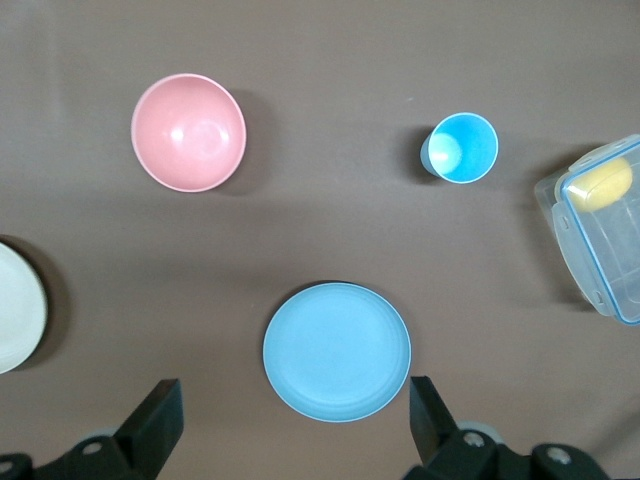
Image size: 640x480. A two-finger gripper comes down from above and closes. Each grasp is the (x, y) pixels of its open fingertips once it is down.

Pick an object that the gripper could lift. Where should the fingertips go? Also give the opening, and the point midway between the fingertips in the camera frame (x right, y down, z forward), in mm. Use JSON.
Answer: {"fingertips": [[314, 272], [320, 309]], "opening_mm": 52, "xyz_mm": [-7, 67, 527]}

